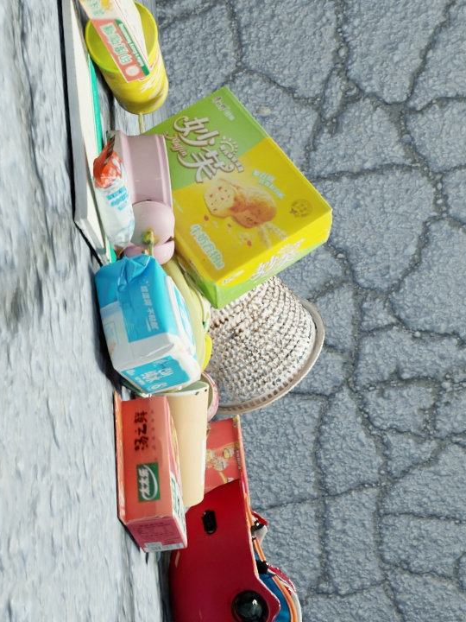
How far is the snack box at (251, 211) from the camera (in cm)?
88.4
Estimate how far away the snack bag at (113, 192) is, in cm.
63.4
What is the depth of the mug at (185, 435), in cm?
82.7
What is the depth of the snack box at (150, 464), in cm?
70.6
